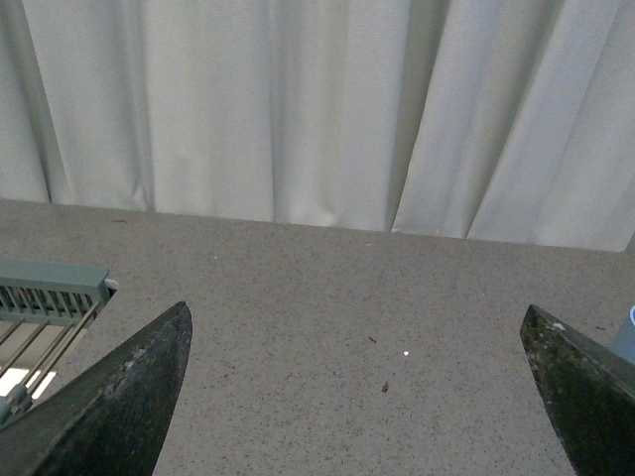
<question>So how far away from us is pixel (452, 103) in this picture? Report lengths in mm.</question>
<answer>About 538 millimetres</answer>
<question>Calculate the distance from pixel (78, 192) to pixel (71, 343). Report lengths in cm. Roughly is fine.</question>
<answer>About 30 centimetres</answer>
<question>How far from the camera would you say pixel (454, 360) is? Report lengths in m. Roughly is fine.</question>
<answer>About 0.44 metres</answer>
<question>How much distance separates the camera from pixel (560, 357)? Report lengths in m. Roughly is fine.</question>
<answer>About 0.08 metres</answer>
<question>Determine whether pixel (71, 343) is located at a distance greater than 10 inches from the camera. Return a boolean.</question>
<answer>True</answer>
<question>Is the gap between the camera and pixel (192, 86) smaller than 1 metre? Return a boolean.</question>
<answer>True</answer>
